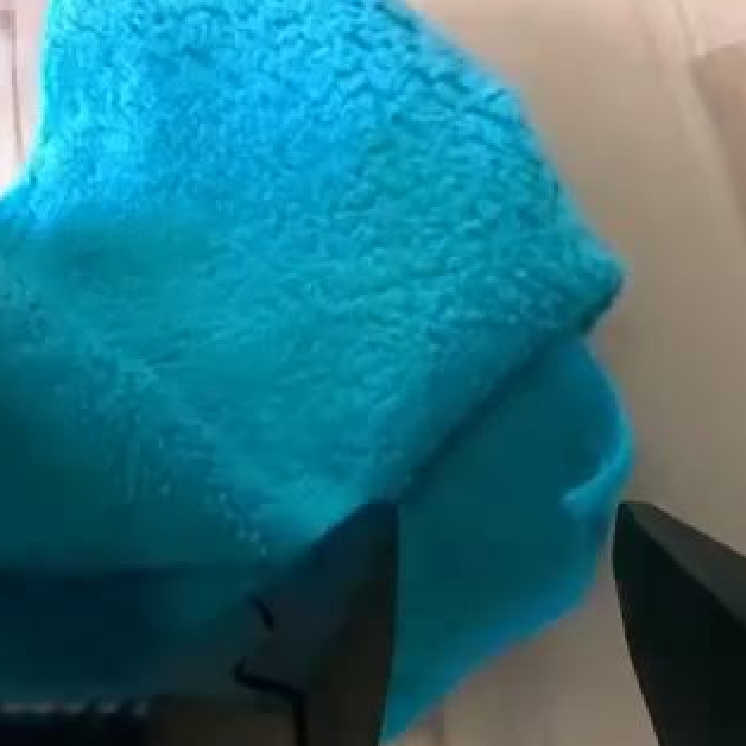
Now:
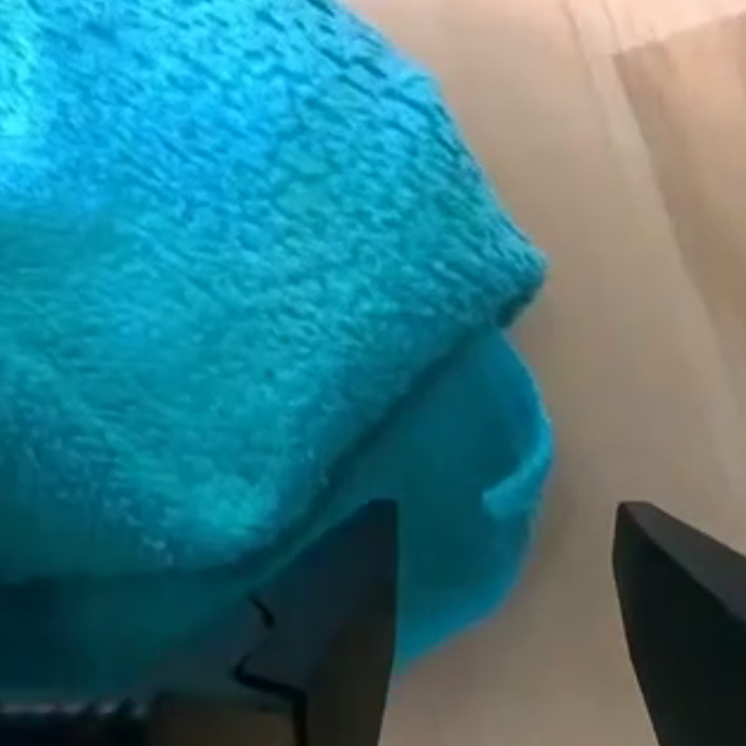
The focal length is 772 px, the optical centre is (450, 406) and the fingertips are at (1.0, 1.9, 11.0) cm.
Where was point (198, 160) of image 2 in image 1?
[288, 174]
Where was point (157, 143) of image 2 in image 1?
[250, 158]
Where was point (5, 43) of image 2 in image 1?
[110, 67]
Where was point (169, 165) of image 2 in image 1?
[261, 179]
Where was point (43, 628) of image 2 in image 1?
[148, 615]
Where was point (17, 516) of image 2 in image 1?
[124, 509]
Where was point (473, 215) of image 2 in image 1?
[555, 224]
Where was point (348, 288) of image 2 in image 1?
[434, 296]
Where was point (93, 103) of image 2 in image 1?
[190, 121]
